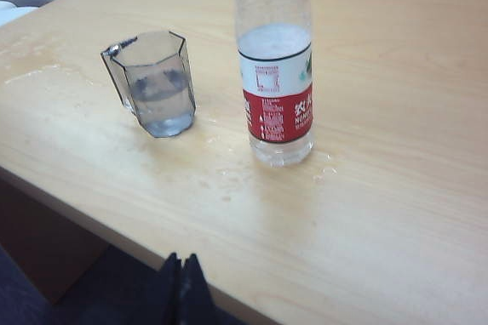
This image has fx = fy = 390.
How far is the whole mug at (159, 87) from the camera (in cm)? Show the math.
Actual span: about 12.2 cm
Edges: (138, 35), (178, 134)
Span in the image = sqrt((178 - 138)^2 + (134 - 35)^2) = 107 px
Depth = focal length * actual span / span in the image = 390 * 12.2 / 107 = 44.5 cm
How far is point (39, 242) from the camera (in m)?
1.073
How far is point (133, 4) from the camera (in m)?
0.835
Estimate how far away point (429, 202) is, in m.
0.334
